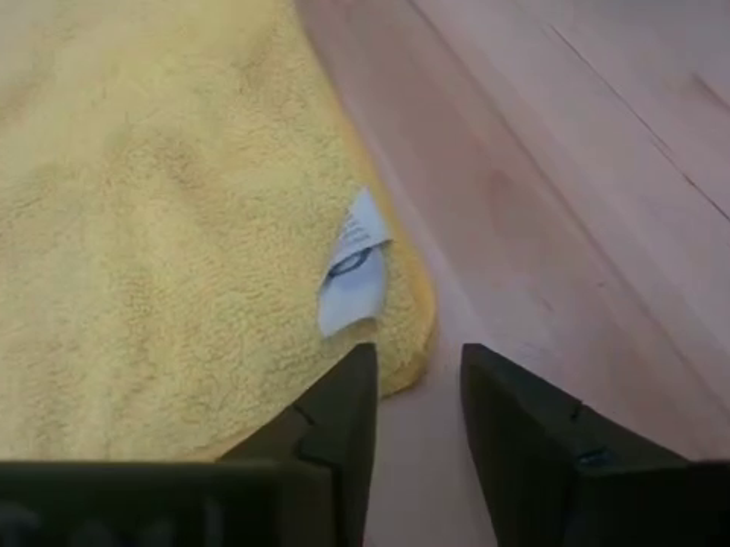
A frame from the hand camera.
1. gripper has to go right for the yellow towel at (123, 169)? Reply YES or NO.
NO
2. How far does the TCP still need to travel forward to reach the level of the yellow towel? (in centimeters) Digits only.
6.0
